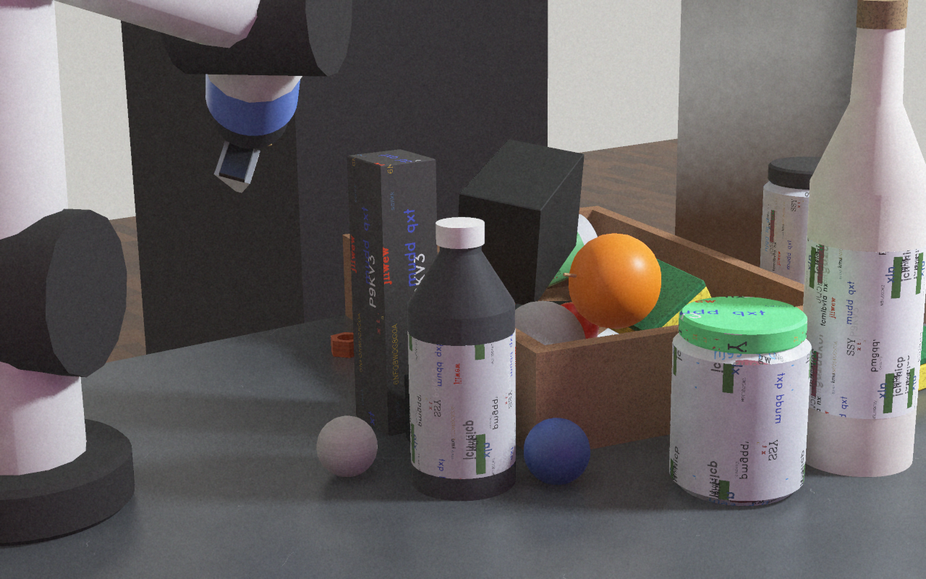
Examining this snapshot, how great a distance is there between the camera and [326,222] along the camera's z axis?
2206 millimetres

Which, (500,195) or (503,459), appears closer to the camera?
(503,459)

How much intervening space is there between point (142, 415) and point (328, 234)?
3.848 ft

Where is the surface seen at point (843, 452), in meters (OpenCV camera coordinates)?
(0.246, 0.105, 0.925)

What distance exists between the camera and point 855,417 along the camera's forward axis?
91.6 centimetres

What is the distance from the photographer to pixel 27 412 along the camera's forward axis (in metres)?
0.851

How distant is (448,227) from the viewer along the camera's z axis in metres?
0.871

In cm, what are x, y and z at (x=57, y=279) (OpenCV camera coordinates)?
(-23.2, -0.6, 81.7)

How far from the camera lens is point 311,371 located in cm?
114.5

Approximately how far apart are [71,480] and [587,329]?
450 mm

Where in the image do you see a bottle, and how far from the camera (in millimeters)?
(867, 265), 889 millimeters

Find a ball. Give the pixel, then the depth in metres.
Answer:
(346, 446), 0.916 metres

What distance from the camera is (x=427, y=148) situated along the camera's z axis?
228.4cm

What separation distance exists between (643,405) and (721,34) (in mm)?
2247

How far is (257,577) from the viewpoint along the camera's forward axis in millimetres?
802

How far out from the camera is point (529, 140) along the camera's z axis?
2398 mm

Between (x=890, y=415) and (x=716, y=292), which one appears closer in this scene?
(x=890, y=415)

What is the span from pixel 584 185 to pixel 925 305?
2095mm

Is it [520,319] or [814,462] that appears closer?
[814,462]
